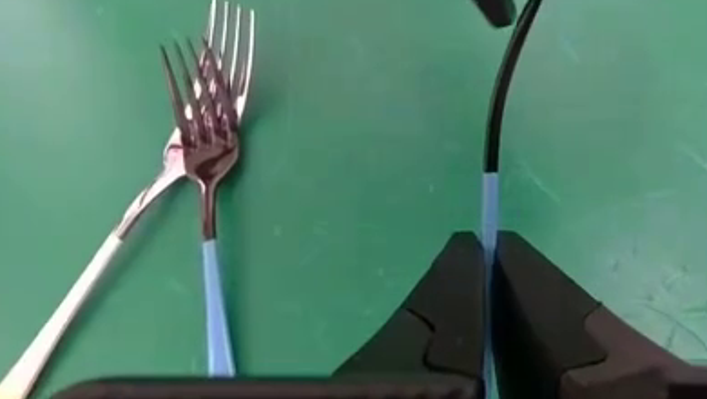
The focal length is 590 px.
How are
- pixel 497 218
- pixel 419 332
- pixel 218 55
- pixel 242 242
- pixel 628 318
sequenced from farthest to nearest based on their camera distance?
pixel 218 55 > pixel 242 242 > pixel 497 218 > pixel 628 318 > pixel 419 332

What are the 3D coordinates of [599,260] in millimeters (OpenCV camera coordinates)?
(76, 19, 175)

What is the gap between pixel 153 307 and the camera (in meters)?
0.21

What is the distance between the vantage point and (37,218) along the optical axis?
0.24 m

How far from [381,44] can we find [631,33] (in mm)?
94

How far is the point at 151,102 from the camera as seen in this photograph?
0.25 meters

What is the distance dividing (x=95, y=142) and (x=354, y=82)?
0.11 meters

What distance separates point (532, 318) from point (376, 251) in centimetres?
12.5

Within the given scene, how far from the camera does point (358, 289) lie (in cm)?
19.2

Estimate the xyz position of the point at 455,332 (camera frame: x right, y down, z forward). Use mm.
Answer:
(12, 15, 69)

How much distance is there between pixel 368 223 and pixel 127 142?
0.11 m

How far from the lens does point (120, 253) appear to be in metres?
0.22

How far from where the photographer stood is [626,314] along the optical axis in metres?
0.17

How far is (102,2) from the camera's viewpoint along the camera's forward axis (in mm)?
278

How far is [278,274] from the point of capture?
7.94 inches

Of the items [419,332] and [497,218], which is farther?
[497,218]

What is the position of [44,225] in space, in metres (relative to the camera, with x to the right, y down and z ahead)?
(-0.115, 0.009, 0.235)

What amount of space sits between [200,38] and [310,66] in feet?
0.18

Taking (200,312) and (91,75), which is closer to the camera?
(200,312)

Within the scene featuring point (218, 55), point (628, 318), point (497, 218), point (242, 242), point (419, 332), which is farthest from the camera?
point (218, 55)

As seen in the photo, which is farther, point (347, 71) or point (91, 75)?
point (91, 75)

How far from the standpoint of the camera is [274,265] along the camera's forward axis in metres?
0.20

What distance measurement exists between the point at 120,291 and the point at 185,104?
73 millimetres
